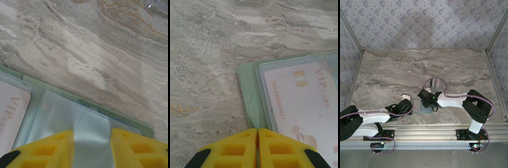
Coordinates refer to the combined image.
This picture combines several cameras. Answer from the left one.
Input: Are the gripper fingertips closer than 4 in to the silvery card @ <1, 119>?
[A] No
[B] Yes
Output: [B]
